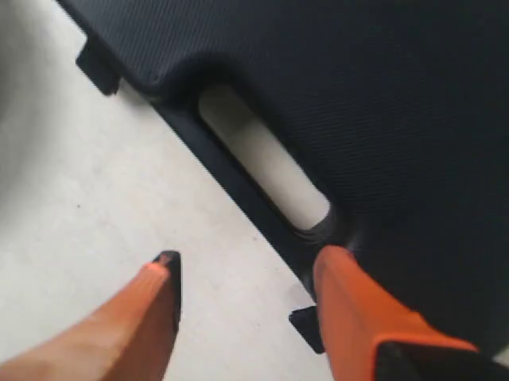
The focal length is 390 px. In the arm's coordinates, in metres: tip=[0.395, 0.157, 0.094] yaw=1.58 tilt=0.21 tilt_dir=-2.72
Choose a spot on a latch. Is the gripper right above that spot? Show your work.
Latch: pixel (306, 325)
Where the gripper would land: (262, 218)
Error right in the picture ≈ 0.024 m
Error up in the picture ≈ -0.059 m
Picture right, in the arm's axes = (cos(yaw), sin(yaw)) = (cos(1.58), sin(1.58)) = (-0.009, 1.000)
Picture up, in the arm's axes = (-sin(yaw), cos(yaw)) = (-1.000, -0.009)
Move = error right × picture right + error up × picture up = 0.024 × (-0.009, 1.000) + (-0.059) × (-1.000, -0.009) = (0.059, 0.025) m
New position = tip + move = (0.395, 0.157) + (0.059, 0.025) = (0.454, 0.182) m
Distance to move = √(0.059² + 0.025²) = 0.064 m
Lined up (within 0.02 m)? 0.064 ≥ 0.02, so no
